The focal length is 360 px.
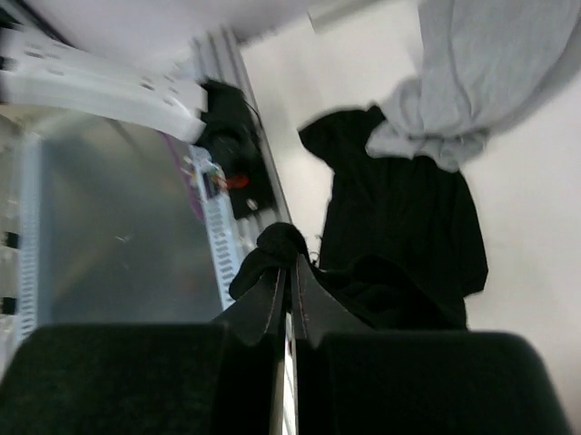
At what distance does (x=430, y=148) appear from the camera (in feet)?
1.504

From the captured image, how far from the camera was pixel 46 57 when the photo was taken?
0.343 m

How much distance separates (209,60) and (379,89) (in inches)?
13.06

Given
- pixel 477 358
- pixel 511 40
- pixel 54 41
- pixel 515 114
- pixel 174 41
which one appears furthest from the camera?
pixel 174 41

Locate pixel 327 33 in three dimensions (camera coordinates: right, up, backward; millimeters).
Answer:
(62, 330, -613)

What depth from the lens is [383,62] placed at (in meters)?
0.561

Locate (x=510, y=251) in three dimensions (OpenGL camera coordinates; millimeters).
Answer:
(264, -35, -424)

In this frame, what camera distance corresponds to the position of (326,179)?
521 mm

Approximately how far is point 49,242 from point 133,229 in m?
0.181

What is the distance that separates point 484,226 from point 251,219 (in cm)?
31.5

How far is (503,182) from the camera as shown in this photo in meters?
0.452

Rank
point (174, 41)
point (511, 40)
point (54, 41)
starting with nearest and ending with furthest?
point (54, 41) → point (511, 40) → point (174, 41)

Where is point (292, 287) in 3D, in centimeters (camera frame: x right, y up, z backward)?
(0.0, -1.9, -10.4)

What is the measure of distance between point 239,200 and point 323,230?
14.0 centimetres

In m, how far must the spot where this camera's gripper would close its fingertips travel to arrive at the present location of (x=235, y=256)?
0.379

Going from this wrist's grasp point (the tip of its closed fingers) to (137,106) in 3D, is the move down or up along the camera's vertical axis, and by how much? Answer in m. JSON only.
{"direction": "up", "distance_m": 0.148}

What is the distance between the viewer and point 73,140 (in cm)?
70.5

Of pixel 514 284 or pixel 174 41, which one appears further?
pixel 174 41

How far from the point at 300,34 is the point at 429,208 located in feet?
1.328

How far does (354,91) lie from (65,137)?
1.910 feet

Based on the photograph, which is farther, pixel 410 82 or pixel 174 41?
pixel 174 41

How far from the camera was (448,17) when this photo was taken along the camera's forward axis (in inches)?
16.15

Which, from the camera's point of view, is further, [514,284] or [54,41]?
[514,284]

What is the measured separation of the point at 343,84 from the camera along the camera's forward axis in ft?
1.864

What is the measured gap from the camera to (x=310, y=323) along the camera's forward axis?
0.078 m

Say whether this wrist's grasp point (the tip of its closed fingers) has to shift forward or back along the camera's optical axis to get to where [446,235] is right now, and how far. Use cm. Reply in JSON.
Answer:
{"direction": "forward", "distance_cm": 27.1}

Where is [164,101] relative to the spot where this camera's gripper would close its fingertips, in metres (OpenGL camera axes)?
(-0.143, 0.156, -0.253)
